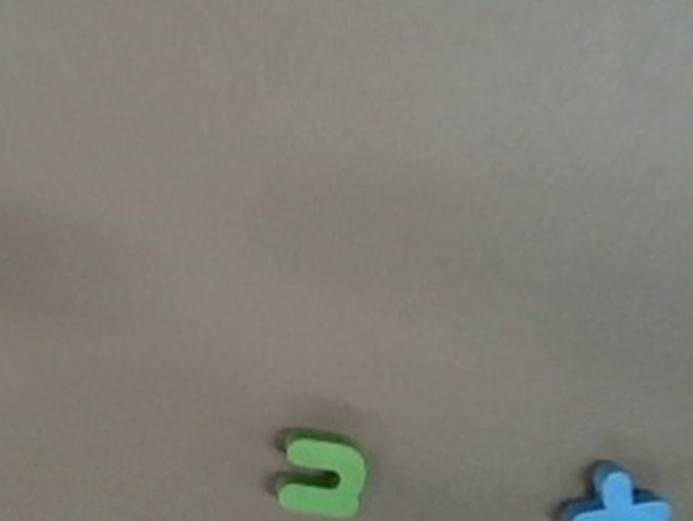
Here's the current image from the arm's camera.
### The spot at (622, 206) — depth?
Approx. 30.4 centimetres.

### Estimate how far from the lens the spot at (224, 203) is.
Approx. 28.9 centimetres.

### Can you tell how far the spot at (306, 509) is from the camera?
Approx. 30.8 centimetres.

